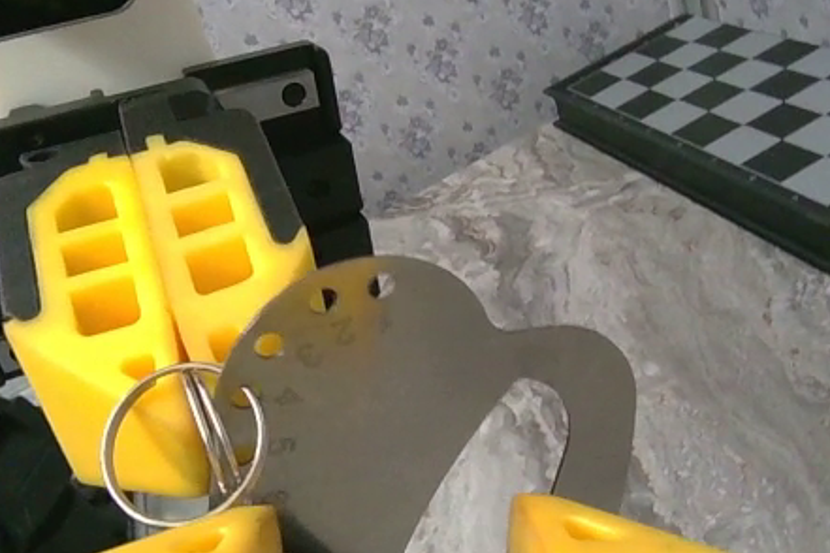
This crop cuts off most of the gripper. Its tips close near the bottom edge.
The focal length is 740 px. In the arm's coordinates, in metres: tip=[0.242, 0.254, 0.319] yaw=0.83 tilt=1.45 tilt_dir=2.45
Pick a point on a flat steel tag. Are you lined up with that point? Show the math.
Flat steel tag: at (401, 407)
Spot straight below the gripper: below the picture
Error right in the picture ≈ 0.003 m
Error up in the picture ≈ 0.019 m
Picture right, in the arm's axes = (cos(yaw), sin(yaw)) = (cos(0.83), sin(0.83)) = (0.675, 0.738)
Picture up, in the arm's axes = (-sin(yaw), cos(yaw)) = (-0.738, 0.675)
Move = error right · picture right + error up · picture up = 0.003 · (0.675, 0.738) + 0.019 · (-0.738, 0.675) = (-0.012, 0.015) m
New position = tip + move = (0.242, 0.254) + (-0.012, 0.015) = (0.230, 0.269) m
Length of the move = √((-0.012)² + 0.015²) = 0.019 m
Lined up (within 0.02 m)? 0.019 < 0.02, so yes
